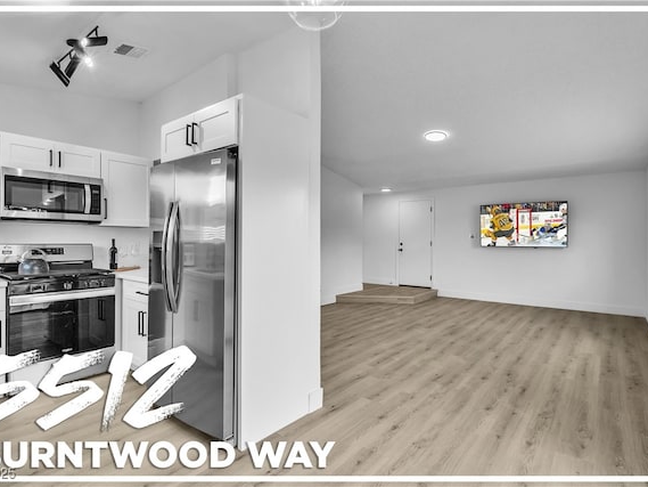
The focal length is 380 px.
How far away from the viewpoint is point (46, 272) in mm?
3228

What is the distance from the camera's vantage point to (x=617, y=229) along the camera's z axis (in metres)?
6.00

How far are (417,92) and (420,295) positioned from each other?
410cm

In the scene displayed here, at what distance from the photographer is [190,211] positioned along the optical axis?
2.27 metres

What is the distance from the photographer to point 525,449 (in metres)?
2.16

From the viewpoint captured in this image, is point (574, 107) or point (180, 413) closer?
point (180, 413)

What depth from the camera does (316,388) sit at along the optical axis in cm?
260

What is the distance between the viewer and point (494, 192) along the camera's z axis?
23.2 feet

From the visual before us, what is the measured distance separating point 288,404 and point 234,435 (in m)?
0.39

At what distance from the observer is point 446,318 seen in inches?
222

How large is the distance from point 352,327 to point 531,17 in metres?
3.69

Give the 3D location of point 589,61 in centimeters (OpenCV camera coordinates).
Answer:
(215, -148, 316)

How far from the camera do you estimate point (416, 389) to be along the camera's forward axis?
9.76 feet

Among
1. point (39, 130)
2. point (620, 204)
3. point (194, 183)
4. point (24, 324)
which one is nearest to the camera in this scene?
point (194, 183)

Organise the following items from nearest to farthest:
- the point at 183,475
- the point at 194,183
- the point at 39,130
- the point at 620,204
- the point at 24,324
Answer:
1. the point at 183,475
2. the point at 194,183
3. the point at 24,324
4. the point at 39,130
5. the point at 620,204

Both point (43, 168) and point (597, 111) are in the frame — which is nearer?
point (43, 168)

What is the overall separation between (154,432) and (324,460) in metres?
1.06

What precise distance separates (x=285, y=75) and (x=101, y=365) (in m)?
2.81

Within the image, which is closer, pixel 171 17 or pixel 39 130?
pixel 171 17

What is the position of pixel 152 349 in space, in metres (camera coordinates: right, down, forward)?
(-1.15, 0.71, 2.54)

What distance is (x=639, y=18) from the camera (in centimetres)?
265

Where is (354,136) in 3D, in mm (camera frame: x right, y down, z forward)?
(403, -1416, 5085)

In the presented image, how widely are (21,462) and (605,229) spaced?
24.2ft
